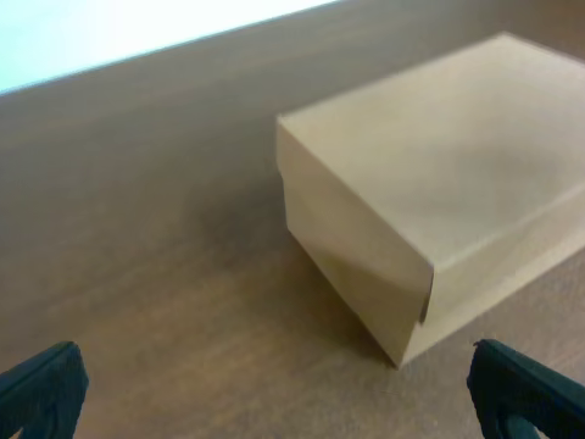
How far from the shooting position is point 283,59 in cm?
52.4

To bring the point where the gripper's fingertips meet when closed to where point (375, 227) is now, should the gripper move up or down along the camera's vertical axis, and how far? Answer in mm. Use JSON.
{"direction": "up", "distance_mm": 30}

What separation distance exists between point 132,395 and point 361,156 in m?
0.192

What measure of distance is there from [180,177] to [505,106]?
26.7 centimetres

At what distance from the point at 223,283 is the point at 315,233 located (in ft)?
0.251

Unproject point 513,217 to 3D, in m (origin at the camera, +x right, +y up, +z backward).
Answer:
(0.097, 0.001, -0.175)

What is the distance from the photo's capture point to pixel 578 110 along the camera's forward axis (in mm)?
227

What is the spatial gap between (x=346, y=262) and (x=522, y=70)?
0.173 meters

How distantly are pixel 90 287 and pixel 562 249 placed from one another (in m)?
0.322

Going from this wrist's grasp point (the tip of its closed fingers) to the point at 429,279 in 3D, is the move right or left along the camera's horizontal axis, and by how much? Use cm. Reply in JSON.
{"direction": "right", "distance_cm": 5.9}

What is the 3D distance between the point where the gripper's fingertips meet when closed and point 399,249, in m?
0.098

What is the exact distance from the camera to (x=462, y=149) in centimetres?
20.8

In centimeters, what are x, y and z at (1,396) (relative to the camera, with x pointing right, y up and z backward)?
(-5.0, -3.1, -6.6)

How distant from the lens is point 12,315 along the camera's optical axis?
10.80 inches

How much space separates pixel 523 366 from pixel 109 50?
0.625 m

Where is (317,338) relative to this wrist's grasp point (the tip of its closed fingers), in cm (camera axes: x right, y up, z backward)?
(1.9, -4.1, -15.6)

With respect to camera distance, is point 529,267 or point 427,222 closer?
point 427,222

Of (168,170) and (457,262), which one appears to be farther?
(168,170)

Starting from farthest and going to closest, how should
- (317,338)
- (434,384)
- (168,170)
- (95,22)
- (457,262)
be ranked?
(95,22) > (168,170) > (317,338) > (434,384) > (457,262)

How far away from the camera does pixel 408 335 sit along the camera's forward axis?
203 mm

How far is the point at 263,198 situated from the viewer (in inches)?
13.46

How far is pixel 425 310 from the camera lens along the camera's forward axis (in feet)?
0.581

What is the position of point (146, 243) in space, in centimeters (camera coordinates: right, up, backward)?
(-11.7, -1.9, -31.5)

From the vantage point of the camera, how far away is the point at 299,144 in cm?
22.6

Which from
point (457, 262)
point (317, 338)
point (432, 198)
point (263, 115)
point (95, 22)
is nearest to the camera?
point (457, 262)

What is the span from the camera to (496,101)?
0.777 feet

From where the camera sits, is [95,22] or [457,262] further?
[95,22]
